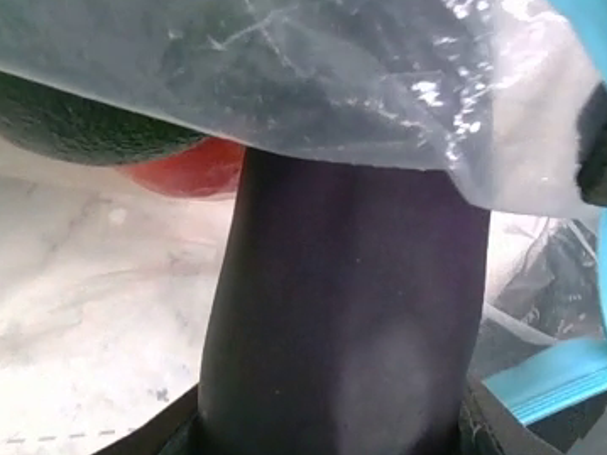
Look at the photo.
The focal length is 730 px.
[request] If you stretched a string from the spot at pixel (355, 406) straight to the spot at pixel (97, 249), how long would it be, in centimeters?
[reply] 16.0 centimeters
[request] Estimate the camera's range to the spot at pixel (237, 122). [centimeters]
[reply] 10.7 centimeters
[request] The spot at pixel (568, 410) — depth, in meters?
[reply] 0.396 meters
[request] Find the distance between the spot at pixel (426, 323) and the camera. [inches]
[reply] 4.1 inches
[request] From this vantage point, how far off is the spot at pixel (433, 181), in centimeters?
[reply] 10.9 centimeters
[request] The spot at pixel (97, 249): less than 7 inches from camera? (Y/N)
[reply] N
